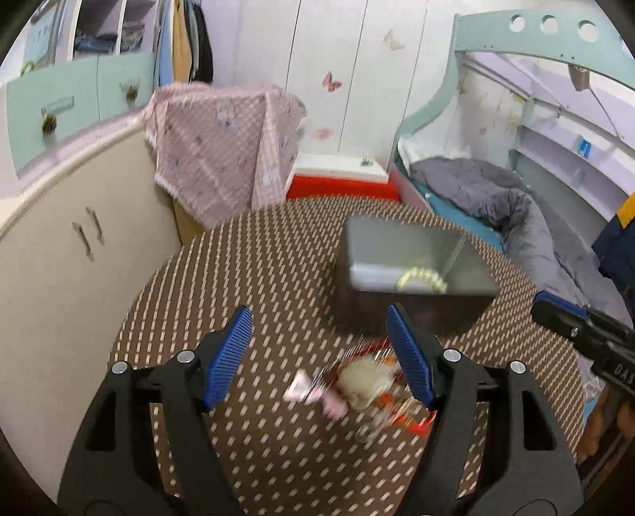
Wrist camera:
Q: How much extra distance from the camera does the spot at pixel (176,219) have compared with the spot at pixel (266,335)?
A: approximately 78.9 cm
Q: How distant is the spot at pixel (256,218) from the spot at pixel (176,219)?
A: approximately 87.5 cm
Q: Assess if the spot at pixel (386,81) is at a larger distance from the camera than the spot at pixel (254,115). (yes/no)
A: yes
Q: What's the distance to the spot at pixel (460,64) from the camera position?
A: approximately 112.4 cm
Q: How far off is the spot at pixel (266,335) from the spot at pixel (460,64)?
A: approximately 189.8 cm
